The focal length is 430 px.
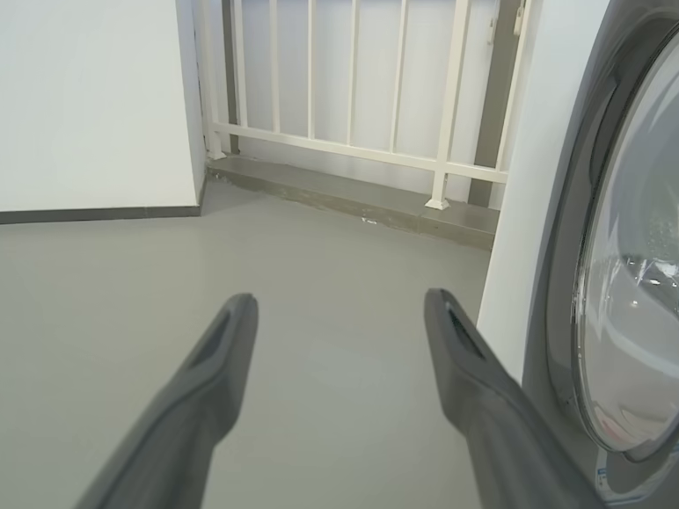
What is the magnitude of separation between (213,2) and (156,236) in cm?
91.1

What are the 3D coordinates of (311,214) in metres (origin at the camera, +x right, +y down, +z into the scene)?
(-0.101, -0.145, 1.559)

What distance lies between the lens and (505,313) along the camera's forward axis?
2.009 ft

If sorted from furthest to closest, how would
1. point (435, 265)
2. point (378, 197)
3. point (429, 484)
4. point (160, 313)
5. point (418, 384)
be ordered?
point (378, 197), point (435, 265), point (160, 313), point (418, 384), point (429, 484)

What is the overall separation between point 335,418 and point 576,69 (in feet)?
2.015

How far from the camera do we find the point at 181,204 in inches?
59.96

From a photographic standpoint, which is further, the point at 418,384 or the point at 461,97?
the point at 461,97

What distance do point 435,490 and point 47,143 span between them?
1.499 meters

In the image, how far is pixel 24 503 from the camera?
59.4cm

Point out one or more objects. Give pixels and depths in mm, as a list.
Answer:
- white railing (354, 53): 1358 mm

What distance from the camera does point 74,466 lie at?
64.9cm

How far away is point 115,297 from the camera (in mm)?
1053

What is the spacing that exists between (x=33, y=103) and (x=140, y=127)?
32.2cm

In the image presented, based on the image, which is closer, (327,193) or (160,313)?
(160,313)

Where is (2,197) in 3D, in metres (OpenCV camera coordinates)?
(-1.133, -0.192, 1.455)

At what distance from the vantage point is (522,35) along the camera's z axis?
3.416 ft

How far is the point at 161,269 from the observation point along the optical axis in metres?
1.177

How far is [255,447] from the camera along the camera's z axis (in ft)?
2.264
